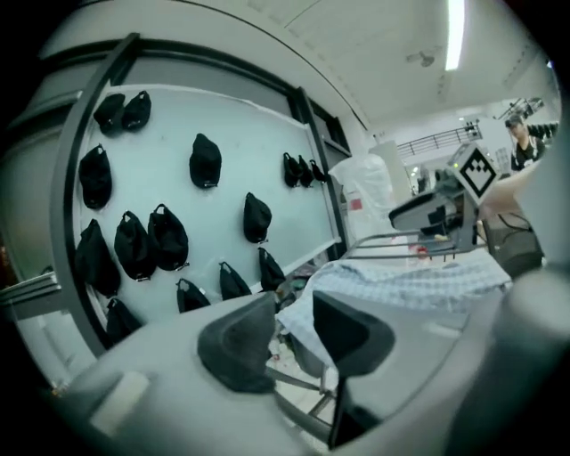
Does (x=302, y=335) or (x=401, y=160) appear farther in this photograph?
(x=401, y=160)

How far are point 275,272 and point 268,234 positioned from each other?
21.7cm

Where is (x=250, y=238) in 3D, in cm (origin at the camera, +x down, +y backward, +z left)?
(7.0, -66.1, 20.7)

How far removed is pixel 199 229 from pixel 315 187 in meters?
0.958

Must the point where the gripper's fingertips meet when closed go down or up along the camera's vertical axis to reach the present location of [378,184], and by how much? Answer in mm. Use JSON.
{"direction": "up", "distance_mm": 242}

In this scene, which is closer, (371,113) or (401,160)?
(401,160)

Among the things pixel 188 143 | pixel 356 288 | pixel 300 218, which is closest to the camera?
pixel 356 288

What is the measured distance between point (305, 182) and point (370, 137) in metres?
2.894

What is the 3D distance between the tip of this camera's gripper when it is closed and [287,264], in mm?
741

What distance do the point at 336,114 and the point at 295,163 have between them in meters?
1.774

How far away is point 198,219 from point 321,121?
85.08 inches

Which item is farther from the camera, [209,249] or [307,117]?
[307,117]

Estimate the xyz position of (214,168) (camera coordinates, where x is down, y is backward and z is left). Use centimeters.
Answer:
(-24.6, -52.2, 34.2)

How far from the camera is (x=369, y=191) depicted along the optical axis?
58.0 centimetres

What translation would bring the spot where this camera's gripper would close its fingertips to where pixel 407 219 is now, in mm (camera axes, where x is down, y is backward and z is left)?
(-61, -68, -178)

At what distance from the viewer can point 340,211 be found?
1.206m

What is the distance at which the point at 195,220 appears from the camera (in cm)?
50.8

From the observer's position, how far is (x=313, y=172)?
45.21 inches

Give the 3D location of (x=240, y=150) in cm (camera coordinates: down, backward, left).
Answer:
(-42.4, -69.2, 29.8)

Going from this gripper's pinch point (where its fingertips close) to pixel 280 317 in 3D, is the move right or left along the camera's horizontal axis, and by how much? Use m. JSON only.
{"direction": "left", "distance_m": 0.031}

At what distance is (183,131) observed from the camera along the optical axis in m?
0.477

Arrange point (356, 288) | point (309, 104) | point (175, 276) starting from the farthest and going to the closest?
point (309, 104)
point (175, 276)
point (356, 288)

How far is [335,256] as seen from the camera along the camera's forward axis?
1277 millimetres

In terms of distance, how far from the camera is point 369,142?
217.7cm

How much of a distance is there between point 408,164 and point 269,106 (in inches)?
214.43

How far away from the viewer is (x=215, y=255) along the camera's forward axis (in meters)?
0.546

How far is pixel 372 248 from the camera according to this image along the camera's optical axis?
19.50 inches
